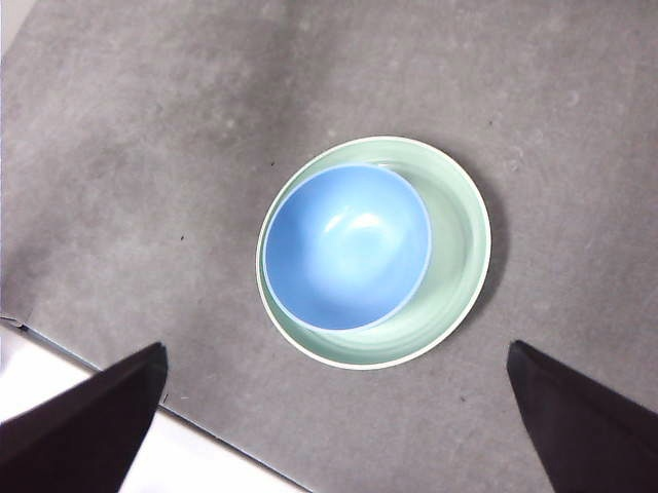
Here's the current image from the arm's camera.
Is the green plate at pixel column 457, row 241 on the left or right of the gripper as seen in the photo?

right

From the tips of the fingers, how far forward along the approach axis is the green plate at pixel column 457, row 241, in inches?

9.9

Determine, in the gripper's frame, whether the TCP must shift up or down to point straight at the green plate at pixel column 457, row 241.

down

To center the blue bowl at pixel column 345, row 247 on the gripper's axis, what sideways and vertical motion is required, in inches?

right by 0.3 and down by 3.1

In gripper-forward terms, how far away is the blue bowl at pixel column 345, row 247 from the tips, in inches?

11.0

